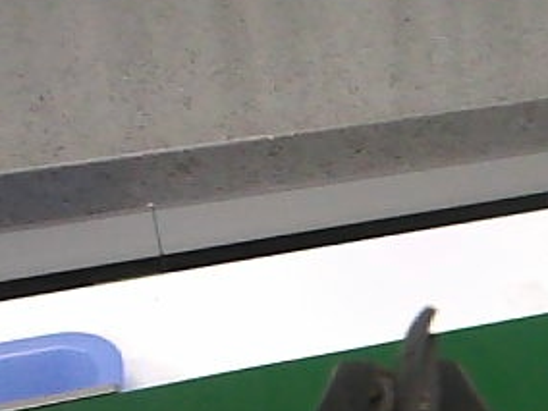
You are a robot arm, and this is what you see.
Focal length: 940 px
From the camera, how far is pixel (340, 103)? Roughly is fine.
approx. 64 centimeters
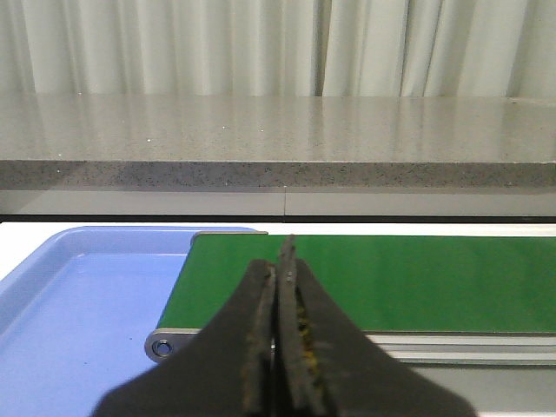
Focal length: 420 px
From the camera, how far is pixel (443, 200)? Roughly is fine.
approx. 63 centimeters
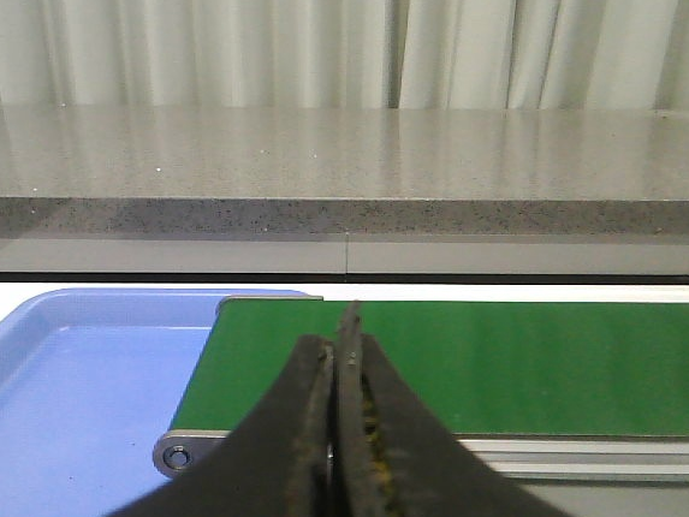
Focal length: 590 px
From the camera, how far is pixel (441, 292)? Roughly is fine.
approx. 62 centimeters
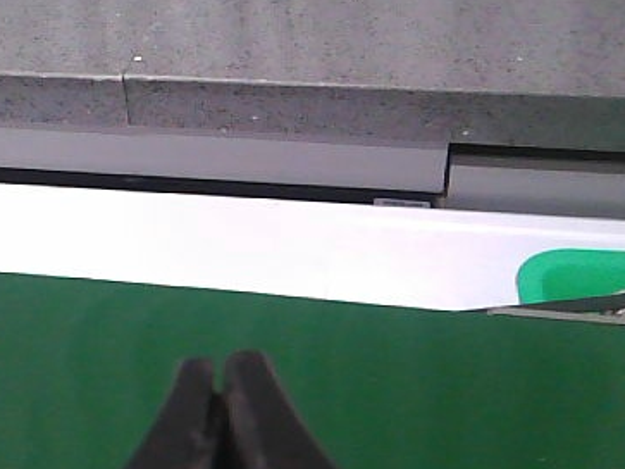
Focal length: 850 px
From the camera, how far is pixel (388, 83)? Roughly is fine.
approx. 56 centimeters
